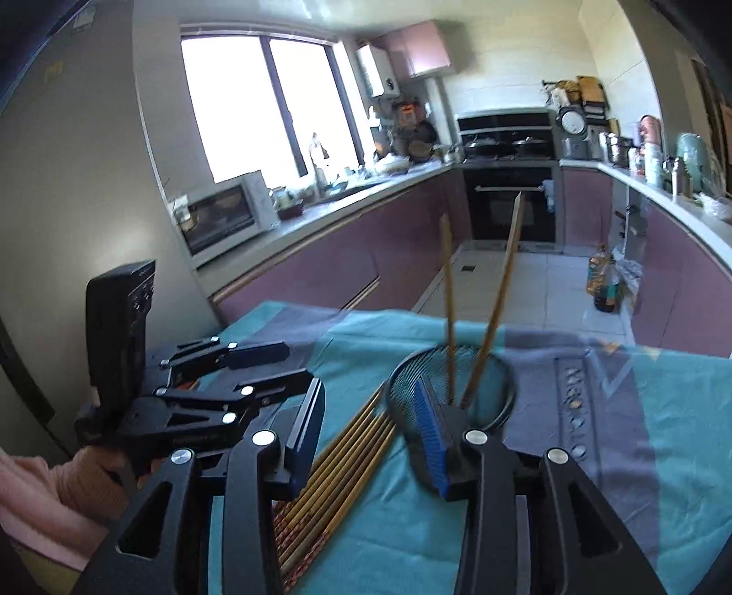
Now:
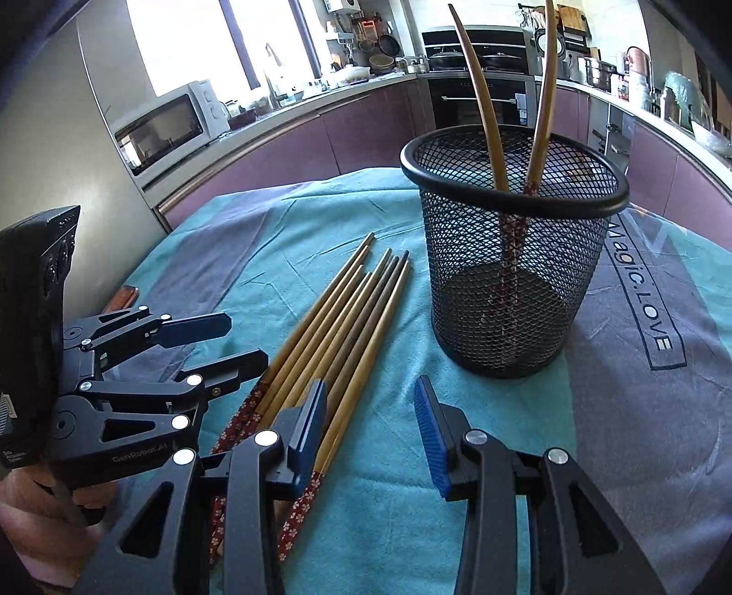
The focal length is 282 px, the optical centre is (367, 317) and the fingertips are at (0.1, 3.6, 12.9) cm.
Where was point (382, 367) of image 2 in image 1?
[375, 480]
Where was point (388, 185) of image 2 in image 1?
[403, 335]
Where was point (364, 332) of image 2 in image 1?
[368, 457]
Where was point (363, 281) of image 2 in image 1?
[371, 422]
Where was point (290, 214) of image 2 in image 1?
[328, 351]
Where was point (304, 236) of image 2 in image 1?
[336, 374]
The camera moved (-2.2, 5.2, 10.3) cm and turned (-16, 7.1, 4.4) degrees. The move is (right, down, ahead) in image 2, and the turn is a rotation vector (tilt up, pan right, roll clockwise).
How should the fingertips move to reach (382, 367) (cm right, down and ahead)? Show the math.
Same point in image 1: (375, 480)
Lens distortion: too large to triangulate
Depth by eye: about 14.6 cm
Right of the camera = (x - centre x) * depth / focal length = (382 - 367) * 14.6 / 282 = 0.8 cm
Down from the camera = (y - centre y) * depth / focal length = (367 - 317) * 14.6 / 282 = 2.6 cm
Offset = (right, down, depth) - fingertips = (0.8, 2.6, 14.6) - (0.1, 3.6, 12.9) = (0.7, -1.0, 1.7) cm
Is that point where the fingertips would close? no
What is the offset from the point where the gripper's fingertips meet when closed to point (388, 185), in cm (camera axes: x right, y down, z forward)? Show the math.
Same point in image 1: (403, 335)
Lens distortion: too large to triangulate
Depth by eye: about 26.0 cm
Right of the camera: about 2.1 cm
Down from the camera: about -13.2 cm
Offset = (right, down, depth) - fingertips = (2.1, -13.2, 26.0) - (0.1, 3.6, 12.9) = (2.0, -16.8, 13.1) cm
Is that point where the fingertips would close? no
